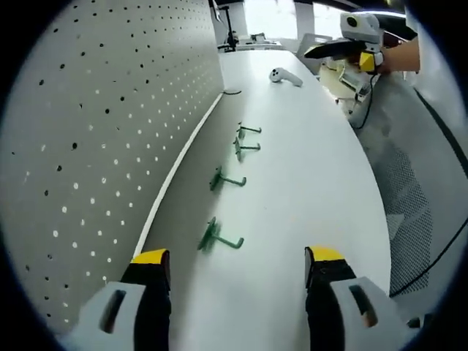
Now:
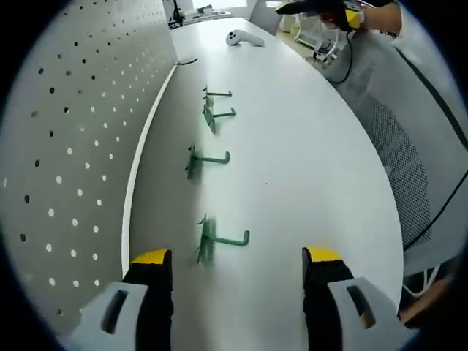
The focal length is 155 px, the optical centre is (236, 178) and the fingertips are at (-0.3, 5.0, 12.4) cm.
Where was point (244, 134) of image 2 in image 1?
[264, 165]
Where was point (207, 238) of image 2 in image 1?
[211, 235]
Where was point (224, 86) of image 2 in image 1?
[257, 122]
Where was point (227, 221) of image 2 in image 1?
[231, 227]
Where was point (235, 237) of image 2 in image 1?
[232, 240]
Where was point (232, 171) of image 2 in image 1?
[245, 192]
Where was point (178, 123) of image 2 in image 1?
[213, 146]
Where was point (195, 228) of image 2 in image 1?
[204, 225]
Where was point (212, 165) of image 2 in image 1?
[231, 185]
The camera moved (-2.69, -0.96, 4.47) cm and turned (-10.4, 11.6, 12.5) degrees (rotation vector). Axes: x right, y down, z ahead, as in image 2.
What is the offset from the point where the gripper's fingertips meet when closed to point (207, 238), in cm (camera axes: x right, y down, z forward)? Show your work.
Match in image 1: (211, 235)
Lens distortion: small
Without the rotation = (211, 235) rotated by (10.4, -11.6, -12.5) degrees = (190, 214)
Shift in y = 214 - 238 = -24 px
Pixels from centre = 214 - 178 = 36 px
Depth = (focal length * move down - pixels from centre * move ahead) / shift = (155 * (-0.96) - 36 * 4.47) / (-24) = (-148.8 - 160.92) / (-24) = -309.72 / (-24) = 12.9 cm
Right of the camera ≈ -2.5 cm
Down from the camera ≈ 5.3 cm
From the fingertips = (right, down, depth) - fingertips = (-2.5, 5.3, 12.9) - (-0.3, 5.0, 12.4) = (-2.2, 0.3, 0.5) cm
Between the fingers? maybe
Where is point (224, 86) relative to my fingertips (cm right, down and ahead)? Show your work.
Match in image 1: (257, 122)
Lens distortion: too large to triangulate
Depth ≈ 23.8 cm
Right of the camera ≈ -2.1 cm
Down from the camera ≈ -16.2 cm
From the fingertips = (right, down, depth) - fingertips = (-2.1, -16.2, 23.8) - (-0.3, 5.0, 12.4) = (-1.8, -21.2, 11.4) cm
Between the fingers? no
